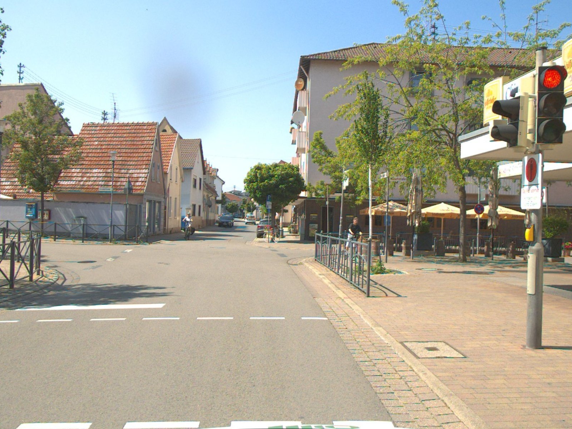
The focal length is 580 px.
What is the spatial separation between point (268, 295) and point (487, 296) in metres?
4.03

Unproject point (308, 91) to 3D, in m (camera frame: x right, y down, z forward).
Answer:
(1.62, -8.43, 41.42)

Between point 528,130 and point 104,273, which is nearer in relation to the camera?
point 528,130

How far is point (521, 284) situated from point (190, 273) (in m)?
8.39

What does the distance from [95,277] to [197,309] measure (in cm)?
694

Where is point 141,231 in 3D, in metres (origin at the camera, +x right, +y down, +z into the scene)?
(-9.26, 1.01, 37.06)

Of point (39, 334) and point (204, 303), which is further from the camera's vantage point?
point (204, 303)

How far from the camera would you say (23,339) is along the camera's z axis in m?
7.05

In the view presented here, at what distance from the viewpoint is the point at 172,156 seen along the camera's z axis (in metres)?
45.4

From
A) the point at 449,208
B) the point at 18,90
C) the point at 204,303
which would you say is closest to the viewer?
the point at 204,303

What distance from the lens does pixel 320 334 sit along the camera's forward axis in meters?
7.29

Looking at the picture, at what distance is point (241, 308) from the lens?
918cm

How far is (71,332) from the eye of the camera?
7384 millimetres

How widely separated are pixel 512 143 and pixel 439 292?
5089 mm

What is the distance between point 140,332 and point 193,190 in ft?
169

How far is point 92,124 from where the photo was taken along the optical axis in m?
41.7

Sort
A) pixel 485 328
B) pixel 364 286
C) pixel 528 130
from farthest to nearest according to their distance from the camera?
pixel 364 286
pixel 485 328
pixel 528 130

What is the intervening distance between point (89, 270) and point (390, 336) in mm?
12351

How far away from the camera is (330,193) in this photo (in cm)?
3982

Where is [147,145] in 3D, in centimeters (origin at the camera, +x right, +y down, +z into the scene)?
(-951, -449, 3949)

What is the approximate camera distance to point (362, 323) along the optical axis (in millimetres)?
7931

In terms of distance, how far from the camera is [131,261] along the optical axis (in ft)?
65.7

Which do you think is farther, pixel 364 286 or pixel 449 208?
pixel 449 208
